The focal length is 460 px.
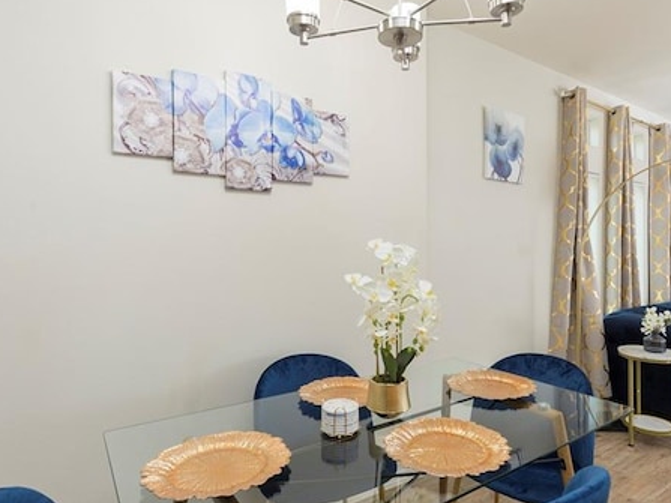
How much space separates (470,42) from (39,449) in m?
3.18

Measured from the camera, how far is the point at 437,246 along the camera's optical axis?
9.44 ft

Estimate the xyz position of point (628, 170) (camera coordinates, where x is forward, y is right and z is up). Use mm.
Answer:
(3997, 2678, 742)

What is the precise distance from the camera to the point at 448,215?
9.67 ft

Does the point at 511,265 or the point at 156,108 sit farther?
the point at 511,265

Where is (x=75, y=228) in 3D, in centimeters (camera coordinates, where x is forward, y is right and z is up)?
(173, -91, 8)

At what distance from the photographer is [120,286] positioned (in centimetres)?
181

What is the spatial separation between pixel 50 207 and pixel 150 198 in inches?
12.8

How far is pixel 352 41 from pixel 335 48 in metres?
0.12

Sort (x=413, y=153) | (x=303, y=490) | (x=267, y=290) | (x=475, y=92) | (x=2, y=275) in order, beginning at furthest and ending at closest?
(x=475, y=92) > (x=413, y=153) > (x=267, y=290) > (x=2, y=275) > (x=303, y=490)

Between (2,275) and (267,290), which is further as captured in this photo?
(267,290)

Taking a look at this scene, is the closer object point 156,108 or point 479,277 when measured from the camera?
point 156,108

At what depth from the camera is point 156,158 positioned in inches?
73.8

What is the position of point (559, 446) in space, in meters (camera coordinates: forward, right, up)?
(1.39, 0.70, -0.61)

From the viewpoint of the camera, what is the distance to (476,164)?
10.2 ft

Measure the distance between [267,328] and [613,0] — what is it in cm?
269

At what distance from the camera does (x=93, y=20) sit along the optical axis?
1.75m

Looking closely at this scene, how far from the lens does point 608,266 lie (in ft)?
12.8

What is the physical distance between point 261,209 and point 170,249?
16.8 inches

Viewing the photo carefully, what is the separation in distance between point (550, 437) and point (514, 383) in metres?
0.40

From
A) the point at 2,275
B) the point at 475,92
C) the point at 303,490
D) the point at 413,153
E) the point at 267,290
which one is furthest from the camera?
the point at 475,92

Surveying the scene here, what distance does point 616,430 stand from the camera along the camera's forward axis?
10.5 feet

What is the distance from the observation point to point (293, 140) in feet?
7.08
